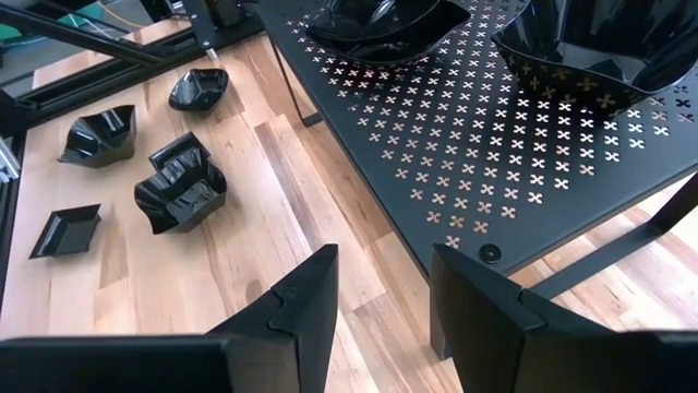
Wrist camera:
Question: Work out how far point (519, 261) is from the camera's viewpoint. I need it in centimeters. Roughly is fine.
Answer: 16 cm.

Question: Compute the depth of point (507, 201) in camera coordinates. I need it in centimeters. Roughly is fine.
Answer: 17 cm.

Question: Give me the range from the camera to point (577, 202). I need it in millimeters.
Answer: 168 mm.

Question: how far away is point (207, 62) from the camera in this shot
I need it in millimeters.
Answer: 566 mm.

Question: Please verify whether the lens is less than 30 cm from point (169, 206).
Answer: No.

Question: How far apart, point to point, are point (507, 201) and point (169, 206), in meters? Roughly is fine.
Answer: 0.36 m.

